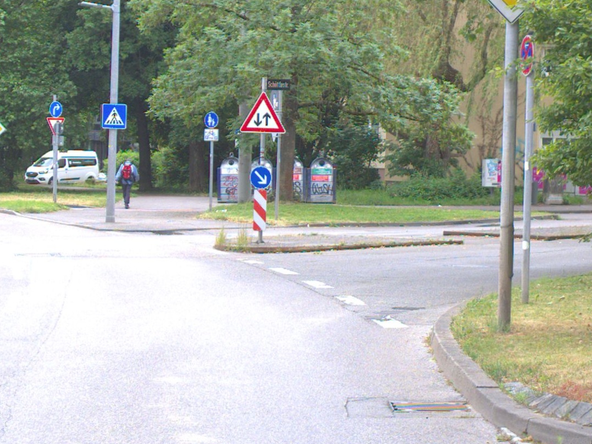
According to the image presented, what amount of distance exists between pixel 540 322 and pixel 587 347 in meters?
2.99

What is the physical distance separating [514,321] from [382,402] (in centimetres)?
523

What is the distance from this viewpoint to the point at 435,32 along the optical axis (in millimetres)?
66008

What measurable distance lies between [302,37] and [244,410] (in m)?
39.3

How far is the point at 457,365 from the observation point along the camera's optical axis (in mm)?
14307

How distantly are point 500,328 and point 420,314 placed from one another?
3622 millimetres

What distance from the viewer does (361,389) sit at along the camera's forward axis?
1314 cm

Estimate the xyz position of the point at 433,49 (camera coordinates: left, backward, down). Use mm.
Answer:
(-4818, -65907, -5985)

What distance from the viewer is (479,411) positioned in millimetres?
12050

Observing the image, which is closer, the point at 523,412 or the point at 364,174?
the point at 523,412

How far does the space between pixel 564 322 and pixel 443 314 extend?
2868 millimetres

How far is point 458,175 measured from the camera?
72.9 metres

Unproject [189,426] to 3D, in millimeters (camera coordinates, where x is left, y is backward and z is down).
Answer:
(624, -11101, 1199)

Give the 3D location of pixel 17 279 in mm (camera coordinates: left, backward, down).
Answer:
(3688, -24867, 757)

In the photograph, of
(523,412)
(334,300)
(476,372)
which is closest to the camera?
(523,412)

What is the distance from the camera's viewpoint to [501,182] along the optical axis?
70137mm

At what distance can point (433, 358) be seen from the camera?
15.4m

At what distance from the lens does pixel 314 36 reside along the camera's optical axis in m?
50.4

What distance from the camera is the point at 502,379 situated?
41.3ft

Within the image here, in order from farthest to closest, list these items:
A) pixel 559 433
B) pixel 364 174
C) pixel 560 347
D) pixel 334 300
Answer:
pixel 364 174 > pixel 334 300 > pixel 560 347 > pixel 559 433

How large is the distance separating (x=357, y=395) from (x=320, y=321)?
6289 millimetres

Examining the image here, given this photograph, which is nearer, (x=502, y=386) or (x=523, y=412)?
(x=523, y=412)

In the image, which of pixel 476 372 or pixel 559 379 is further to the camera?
pixel 476 372
